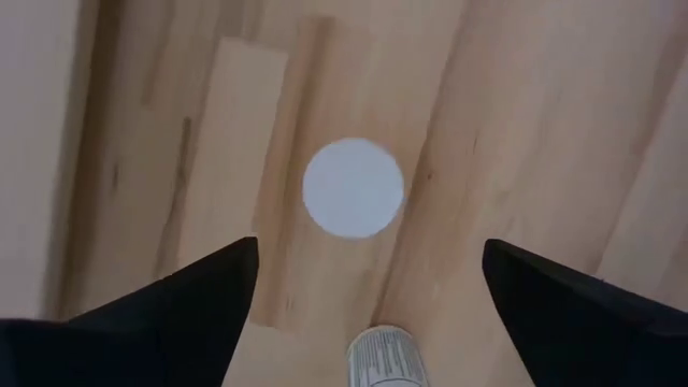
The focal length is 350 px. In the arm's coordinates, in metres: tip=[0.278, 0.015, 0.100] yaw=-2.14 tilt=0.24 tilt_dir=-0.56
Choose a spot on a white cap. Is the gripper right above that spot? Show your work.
White cap: at (353, 187)
Where the gripper would land: (369, 227)
Gap right in the picture ≈ -0.007 m
Gap up in the picture ≈ 0.019 m
Picture right, in the arm's axes = (cos(yaw), sin(yaw)) = (cos(-2.14), sin(-2.14)) = (-0.539, -0.842)
Picture up, in the arm's axes = (-sin(yaw), cos(yaw)) = (0.842, -0.539)
Move = gap right × picture right + gap up × picture up = -0.007 × (-0.539, -0.842) + 0.019 × (0.842, -0.539) = (0.020, -0.004) m
Goal = tip + move = (0.278, 0.015) + (0.020, -0.004) = (0.298, 0.011) m
Distance to move = √(0.020² + (-0.004)²) = 0.02040 m
Lined up (within 0.02 m)? 0.02040 ≥ 0.02, so no
